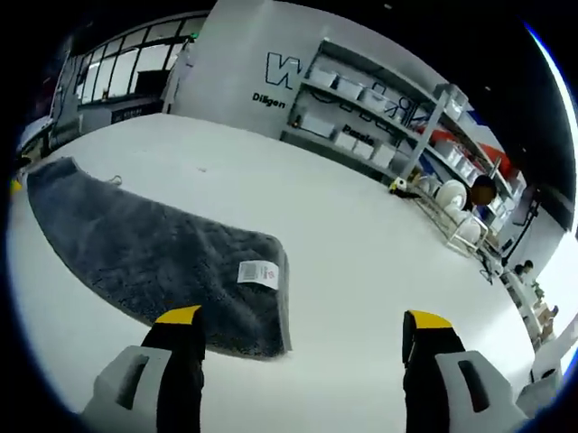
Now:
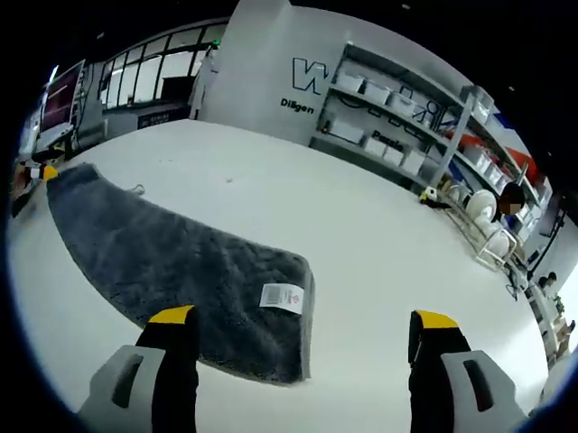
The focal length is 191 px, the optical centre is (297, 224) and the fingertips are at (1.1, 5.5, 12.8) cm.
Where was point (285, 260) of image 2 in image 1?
[258, 240]
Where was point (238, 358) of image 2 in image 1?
[221, 334]
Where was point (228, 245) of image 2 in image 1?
[205, 229]
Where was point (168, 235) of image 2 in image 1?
[146, 221]
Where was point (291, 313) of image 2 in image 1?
[267, 288]
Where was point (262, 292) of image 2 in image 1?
[239, 269]
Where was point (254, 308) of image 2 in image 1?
[232, 284]
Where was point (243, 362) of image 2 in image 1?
[225, 337]
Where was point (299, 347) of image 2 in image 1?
[278, 321]
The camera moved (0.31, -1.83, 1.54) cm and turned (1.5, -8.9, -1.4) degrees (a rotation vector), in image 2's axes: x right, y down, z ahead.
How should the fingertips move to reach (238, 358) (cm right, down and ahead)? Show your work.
Same point in image 1: (221, 334)
Lens distortion: too large to triangulate
Estimated depth ≈ 13.6 cm
Right of the camera ≈ -5.3 cm
Down from the camera ≈ 12.2 cm
From the fingertips = (right, down, depth) - fingertips = (-5.3, 12.2, 13.6) - (1.1, 5.5, 12.8) = (-6.4, 6.7, 0.8) cm
If I closed now, would that point be between the fingertips? no
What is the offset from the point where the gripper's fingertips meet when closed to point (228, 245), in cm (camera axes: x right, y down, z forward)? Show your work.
Same point in image 1: (205, 229)
Lens distortion: too large to triangulate
Estimated depth ≈ 24.5 cm
Right of the camera ≈ -9.3 cm
Down from the camera ≈ 2.9 cm
From the fingertips = (right, down, depth) - fingertips = (-9.3, 2.9, 24.5) - (1.1, 5.5, 12.8) = (-10.4, -2.6, 11.7) cm
If I closed now, would that point be between the fingertips? no
